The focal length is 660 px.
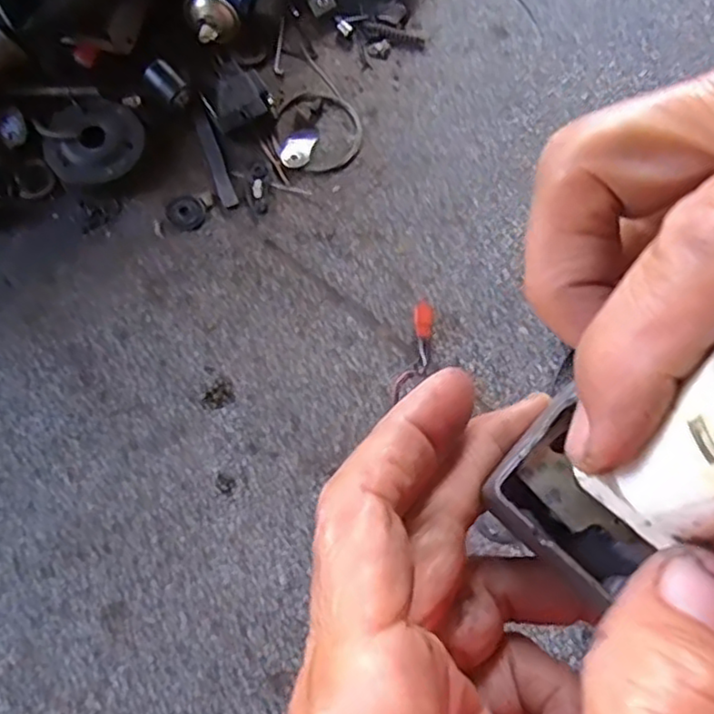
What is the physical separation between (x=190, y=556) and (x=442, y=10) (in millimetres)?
701

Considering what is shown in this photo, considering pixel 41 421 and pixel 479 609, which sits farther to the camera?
pixel 41 421

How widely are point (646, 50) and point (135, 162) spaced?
633mm

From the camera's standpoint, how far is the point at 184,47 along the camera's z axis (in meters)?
0.771

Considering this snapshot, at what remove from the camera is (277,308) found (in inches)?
26.60

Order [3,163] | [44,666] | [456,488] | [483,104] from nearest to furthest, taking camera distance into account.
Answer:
1. [456,488]
2. [44,666]
3. [3,163]
4. [483,104]

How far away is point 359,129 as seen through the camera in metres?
0.747

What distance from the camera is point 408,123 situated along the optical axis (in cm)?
75.4

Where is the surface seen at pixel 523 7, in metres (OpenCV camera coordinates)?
(0.210, -0.439, 0.824)

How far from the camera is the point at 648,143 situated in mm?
121

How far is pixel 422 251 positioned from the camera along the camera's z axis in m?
0.704

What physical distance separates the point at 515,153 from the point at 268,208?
0.955 ft

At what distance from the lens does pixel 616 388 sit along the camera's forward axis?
0.107 metres

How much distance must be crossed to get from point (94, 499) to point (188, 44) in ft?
1.722

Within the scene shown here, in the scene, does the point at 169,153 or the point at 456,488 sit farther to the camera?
the point at 169,153

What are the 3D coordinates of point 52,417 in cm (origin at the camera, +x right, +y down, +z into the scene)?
(-29.4, 5.8, 63.3)

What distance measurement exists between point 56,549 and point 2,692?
121 mm

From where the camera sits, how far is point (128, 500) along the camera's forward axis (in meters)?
0.609

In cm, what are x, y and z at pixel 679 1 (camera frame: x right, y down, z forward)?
(41.5, -45.8, 84.4)

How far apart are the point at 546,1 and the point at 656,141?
84.2 centimetres

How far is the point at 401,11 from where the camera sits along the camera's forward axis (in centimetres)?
79.6

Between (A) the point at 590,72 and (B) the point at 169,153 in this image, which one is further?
(A) the point at 590,72

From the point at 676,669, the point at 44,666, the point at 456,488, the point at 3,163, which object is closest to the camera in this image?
the point at 676,669
